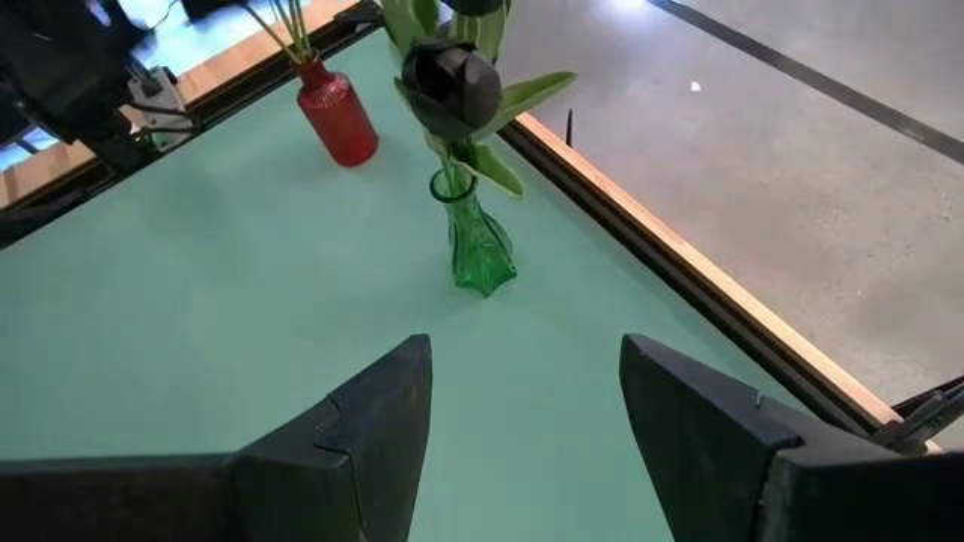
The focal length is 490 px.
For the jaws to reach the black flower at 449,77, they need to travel 2 cm to the left, 6 cm up and 7 cm forward.
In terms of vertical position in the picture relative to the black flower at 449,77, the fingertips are further down.
